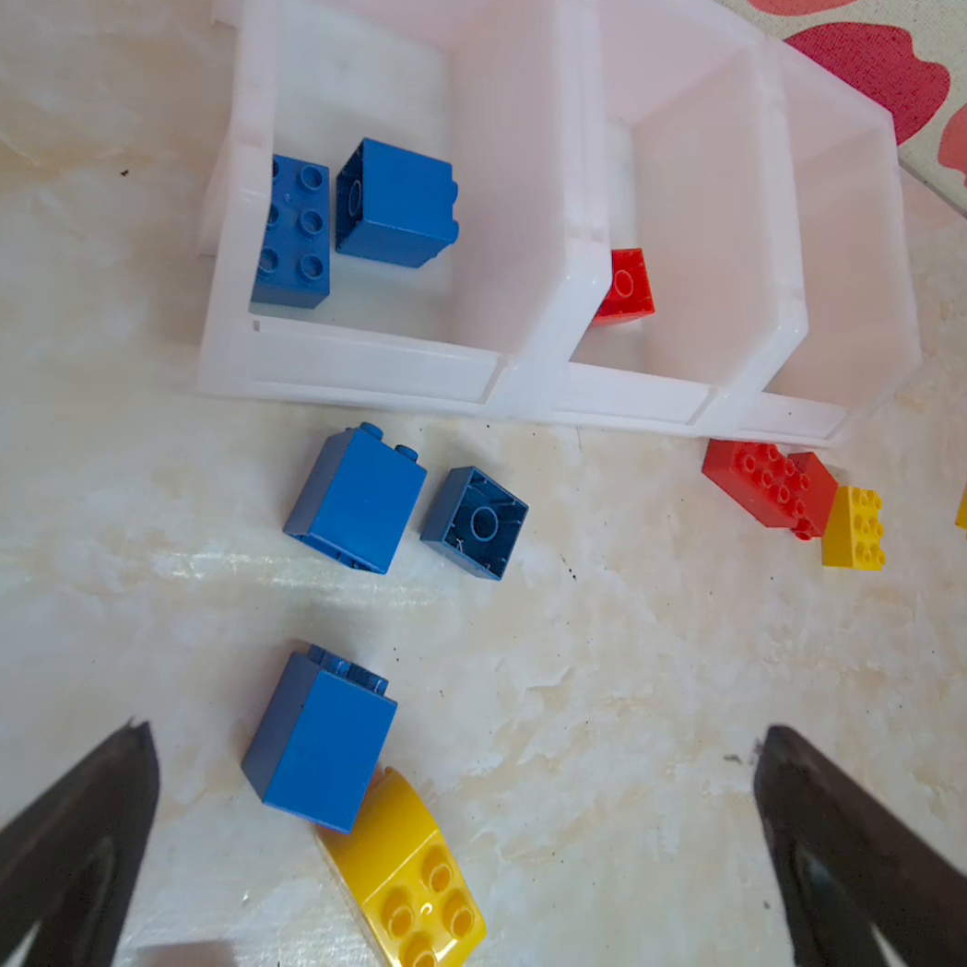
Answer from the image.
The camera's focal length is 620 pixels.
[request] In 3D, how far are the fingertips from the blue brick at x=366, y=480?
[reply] 12.5 centimeters in a straight line.
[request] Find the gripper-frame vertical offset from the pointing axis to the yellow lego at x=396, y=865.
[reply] A correction of 12.1 centimeters down.
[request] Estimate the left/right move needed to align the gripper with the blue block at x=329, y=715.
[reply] About 4.0 centimeters to the left.
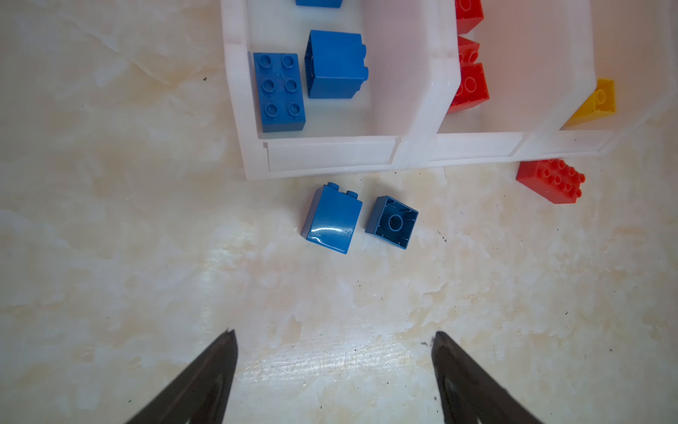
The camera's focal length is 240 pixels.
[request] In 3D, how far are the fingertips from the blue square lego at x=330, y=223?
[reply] 8.3 centimeters in a straight line.
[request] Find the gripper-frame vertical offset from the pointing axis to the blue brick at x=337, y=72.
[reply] A correction of 9.2 centimeters up.
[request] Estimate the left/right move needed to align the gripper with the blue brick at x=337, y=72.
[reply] About 0.2 centimeters to the right.
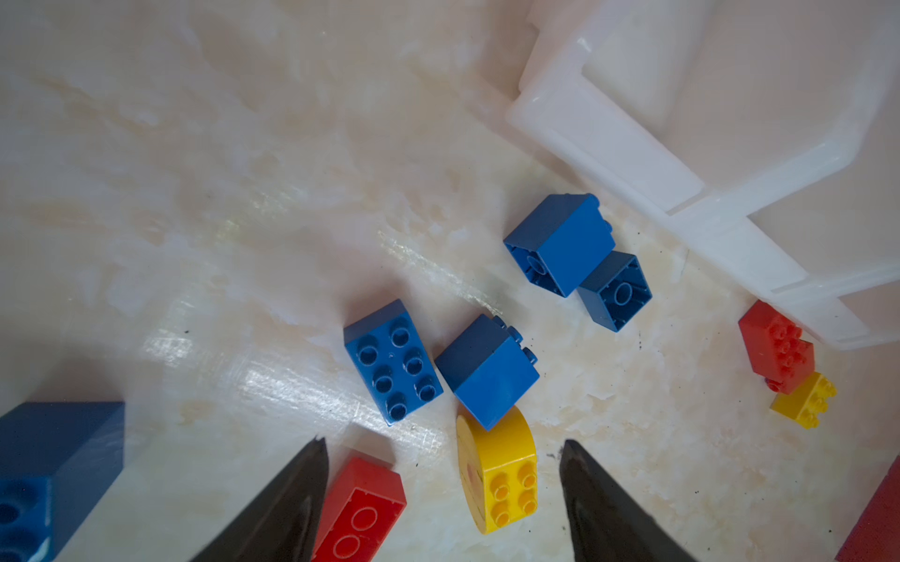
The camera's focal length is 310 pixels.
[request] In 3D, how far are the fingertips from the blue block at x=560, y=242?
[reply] 10.2 centimeters in a straight line.
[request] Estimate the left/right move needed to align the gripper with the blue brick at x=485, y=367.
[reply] About 2.0 centimeters to the right.
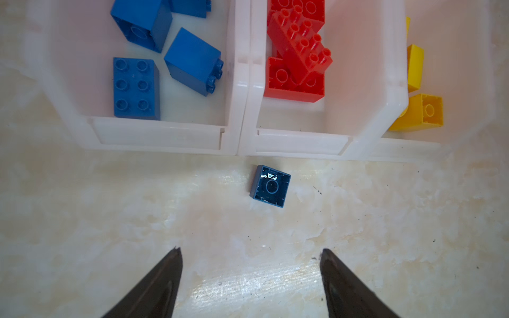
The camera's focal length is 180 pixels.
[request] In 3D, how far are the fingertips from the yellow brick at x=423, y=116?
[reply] 23.8 centimeters in a straight line.
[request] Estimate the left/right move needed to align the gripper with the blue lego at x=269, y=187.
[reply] About 1.8 centimeters to the right.
